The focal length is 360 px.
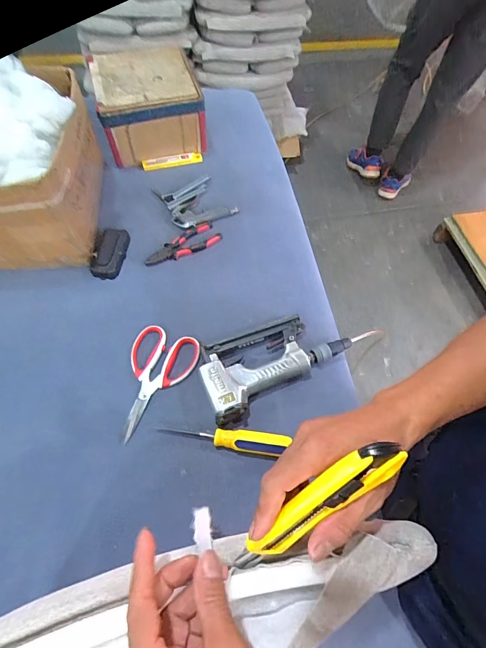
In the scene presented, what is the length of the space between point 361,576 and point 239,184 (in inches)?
28.84

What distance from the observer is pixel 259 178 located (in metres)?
0.830

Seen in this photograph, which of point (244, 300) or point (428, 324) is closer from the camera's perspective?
point (244, 300)

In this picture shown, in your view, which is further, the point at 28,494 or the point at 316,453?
the point at 28,494

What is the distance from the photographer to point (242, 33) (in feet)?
4.657

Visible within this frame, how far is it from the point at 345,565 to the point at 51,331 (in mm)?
552

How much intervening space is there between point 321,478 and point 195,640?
14.7 cm

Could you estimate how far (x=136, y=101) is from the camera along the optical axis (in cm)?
73.2

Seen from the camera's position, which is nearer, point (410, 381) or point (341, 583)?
point (341, 583)

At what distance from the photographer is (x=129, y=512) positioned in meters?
0.485

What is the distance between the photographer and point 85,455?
0.522 meters

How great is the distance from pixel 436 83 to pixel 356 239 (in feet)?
2.203

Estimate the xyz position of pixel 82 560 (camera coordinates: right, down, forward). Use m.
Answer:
(-0.198, 0.293, 0.450)

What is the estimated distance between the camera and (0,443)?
0.535 m

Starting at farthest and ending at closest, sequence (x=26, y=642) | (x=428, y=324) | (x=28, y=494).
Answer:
(x=428, y=324) > (x=28, y=494) > (x=26, y=642)

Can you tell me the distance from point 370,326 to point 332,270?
302 mm

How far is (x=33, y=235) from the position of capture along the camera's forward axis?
0.595m

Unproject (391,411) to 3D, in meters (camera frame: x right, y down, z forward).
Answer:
(0.125, 0.073, 0.305)

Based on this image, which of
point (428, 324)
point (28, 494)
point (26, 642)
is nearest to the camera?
point (26, 642)

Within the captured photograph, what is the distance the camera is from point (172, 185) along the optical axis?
2.591 ft

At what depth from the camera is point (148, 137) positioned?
0.775m

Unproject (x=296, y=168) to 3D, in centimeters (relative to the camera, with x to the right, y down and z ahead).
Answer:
(29.5, -86.0, 200.8)

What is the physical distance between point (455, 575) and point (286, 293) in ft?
1.580
